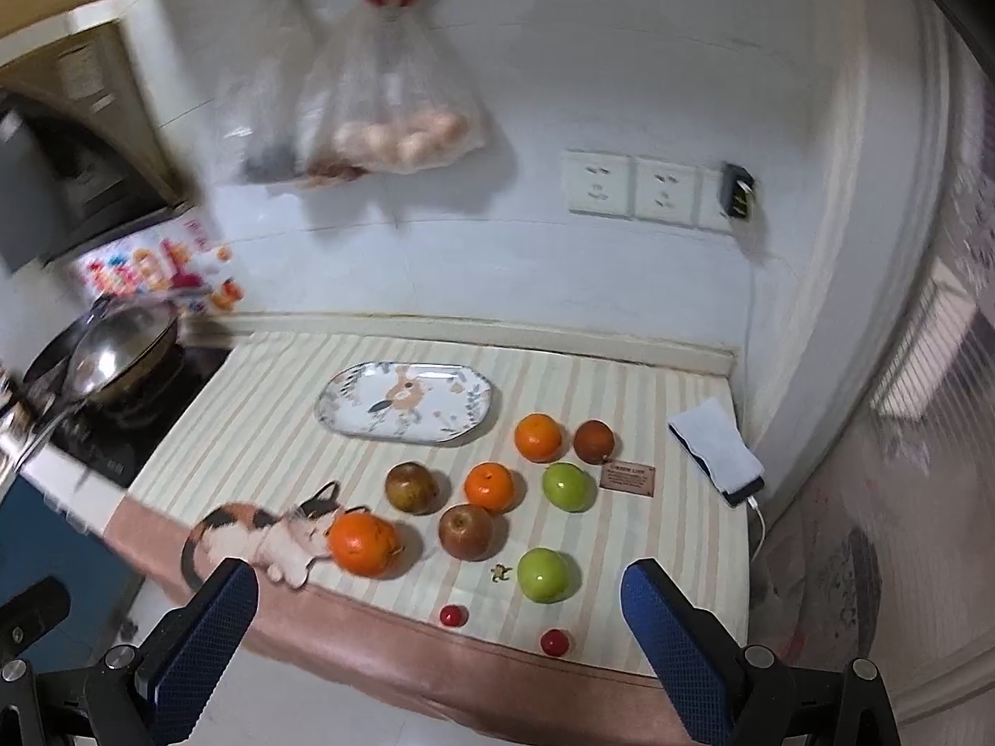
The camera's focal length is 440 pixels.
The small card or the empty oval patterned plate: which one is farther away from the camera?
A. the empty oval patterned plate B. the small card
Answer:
A
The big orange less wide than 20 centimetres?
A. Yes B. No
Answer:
A
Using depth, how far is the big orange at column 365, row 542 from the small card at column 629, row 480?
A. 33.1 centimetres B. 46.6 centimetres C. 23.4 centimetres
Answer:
A
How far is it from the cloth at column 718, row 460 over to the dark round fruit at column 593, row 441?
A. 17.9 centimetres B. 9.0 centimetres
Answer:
A
